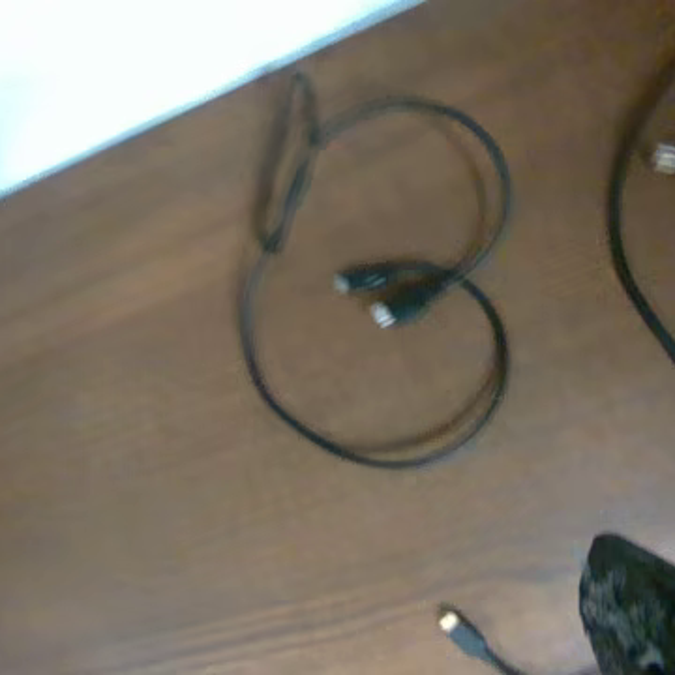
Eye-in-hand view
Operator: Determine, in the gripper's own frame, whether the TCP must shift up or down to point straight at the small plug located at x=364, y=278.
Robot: Down.
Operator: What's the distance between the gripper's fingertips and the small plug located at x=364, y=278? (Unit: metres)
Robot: 0.357 m.
